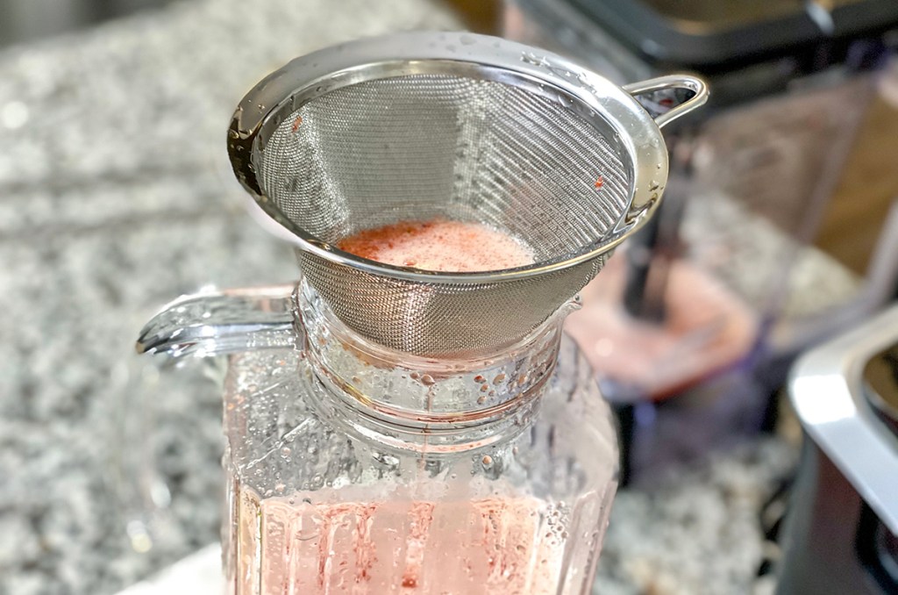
Q1. camera to the strainer metal rim distance pls
A1. 19.6 inches.

Q2. How far back from the lens is the pitcher neck?
A2. 19.0 inches.

Q3. Compute the depth of pixel (x=136, y=420) in camera coordinates.
A3. 26.7 inches.

Q4. Tell me if the fine mesh sieve is nearer to the camera than 9 inches.
A4. Nope.

Q5. Need depth of the pitcher handle @ (x=224, y=323) from the camera.
A5. 19.7 inches.

Q6. Compute the norm of the vector from the pitcher handle @ (x=224, y=323) to the strainer metal rim @ (x=469, y=58).
A6. 4.8 inches.

